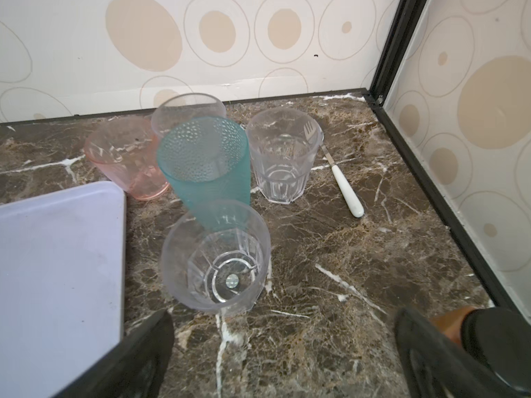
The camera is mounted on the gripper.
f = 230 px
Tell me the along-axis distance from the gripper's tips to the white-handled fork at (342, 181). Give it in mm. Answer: 230 millimeters.
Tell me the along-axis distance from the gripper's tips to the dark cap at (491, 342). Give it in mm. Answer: 20 millimeters.
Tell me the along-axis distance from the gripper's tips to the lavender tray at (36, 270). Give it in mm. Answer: 127 millimeters.
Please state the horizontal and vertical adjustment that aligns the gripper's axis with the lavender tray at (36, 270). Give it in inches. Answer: 10.4 inches to the left, then 3.9 inches down.
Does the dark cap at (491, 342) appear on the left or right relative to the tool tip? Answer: Right.
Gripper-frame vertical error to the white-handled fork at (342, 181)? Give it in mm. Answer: 49 millimeters down.
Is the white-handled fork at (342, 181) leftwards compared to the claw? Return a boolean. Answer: False
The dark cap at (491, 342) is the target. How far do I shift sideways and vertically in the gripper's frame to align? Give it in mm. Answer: 122 millimeters to the right, then 49 millimeters down.
